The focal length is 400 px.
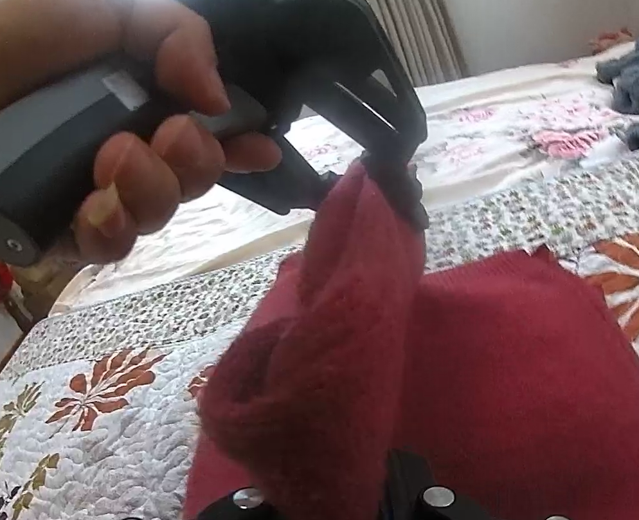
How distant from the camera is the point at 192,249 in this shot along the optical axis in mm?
726

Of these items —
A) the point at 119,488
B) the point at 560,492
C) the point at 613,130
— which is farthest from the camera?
the point at 613,130

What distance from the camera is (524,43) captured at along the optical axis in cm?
140.9

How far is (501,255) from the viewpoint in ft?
1.191

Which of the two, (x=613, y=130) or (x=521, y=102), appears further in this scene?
(x=521, y=102)

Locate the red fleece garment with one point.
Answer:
(534, 397)

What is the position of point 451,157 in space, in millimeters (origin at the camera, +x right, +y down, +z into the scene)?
(221, -181, 636)

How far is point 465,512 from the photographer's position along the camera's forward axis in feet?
0.210

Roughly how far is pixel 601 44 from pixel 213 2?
1862mm

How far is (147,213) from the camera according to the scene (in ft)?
0.327

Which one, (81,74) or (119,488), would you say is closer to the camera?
(81,74)

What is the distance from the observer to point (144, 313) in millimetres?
556

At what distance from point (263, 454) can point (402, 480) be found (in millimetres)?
35

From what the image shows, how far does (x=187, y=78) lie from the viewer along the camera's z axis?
0.105 metres

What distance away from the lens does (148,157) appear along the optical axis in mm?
93

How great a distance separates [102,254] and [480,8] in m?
1.842

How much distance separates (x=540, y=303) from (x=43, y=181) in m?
0.290

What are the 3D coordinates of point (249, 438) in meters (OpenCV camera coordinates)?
(-0.013, 0.033, 0.067)
